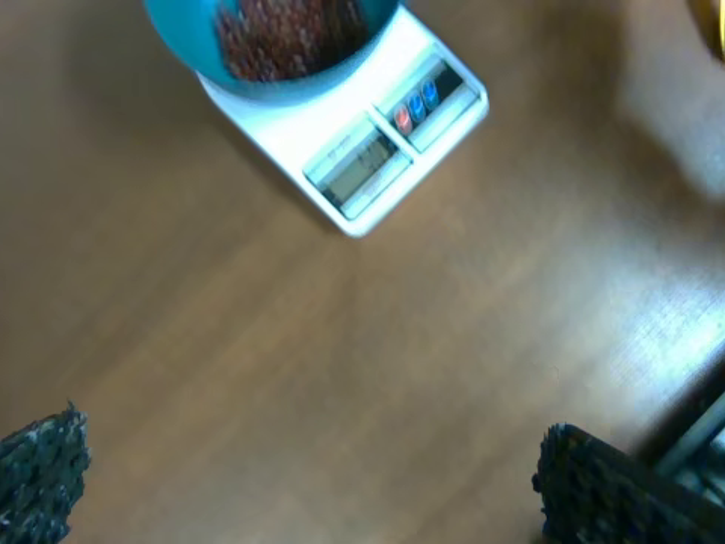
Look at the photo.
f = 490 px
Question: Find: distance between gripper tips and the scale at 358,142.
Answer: 304 millimetres.

